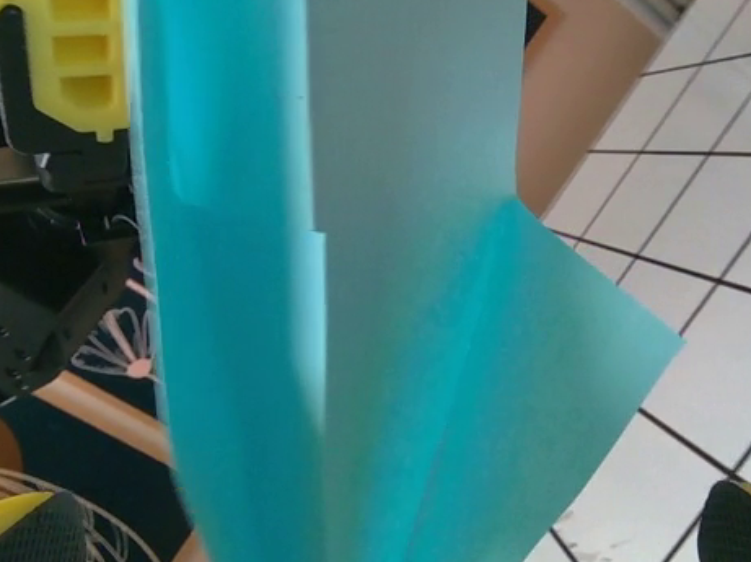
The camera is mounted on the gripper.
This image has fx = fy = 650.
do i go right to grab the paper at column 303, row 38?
no

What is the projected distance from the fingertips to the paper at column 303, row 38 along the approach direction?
2 cm along the approach axis.

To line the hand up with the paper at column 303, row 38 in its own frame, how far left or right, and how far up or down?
Shift 1 cm left and 6 cm up.

